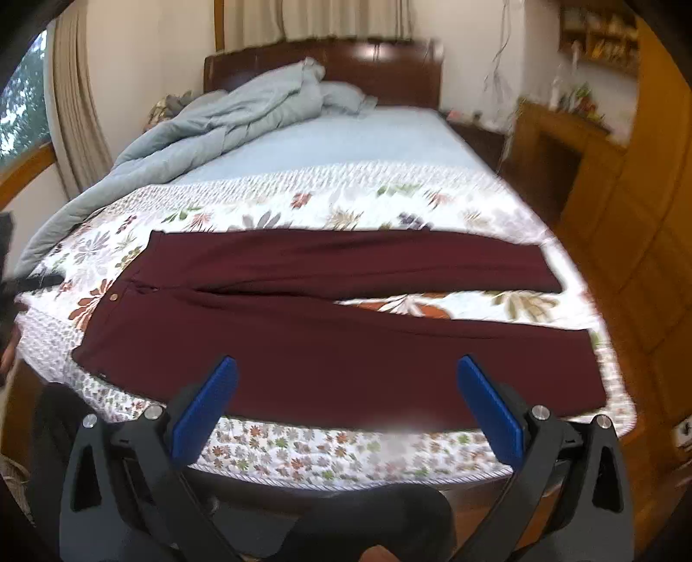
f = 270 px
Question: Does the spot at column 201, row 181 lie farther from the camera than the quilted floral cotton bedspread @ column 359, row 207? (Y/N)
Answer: Y

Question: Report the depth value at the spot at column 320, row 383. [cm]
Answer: Estimated at 28 cm.

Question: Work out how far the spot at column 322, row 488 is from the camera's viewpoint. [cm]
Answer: Roughly 21 cm from the viewpoint.

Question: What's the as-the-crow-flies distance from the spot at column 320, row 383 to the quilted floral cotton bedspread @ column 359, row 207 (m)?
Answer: Close to 0.38 m.

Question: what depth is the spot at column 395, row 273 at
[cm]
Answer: It's about 38 cm away.

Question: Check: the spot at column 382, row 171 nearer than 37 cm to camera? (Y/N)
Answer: N

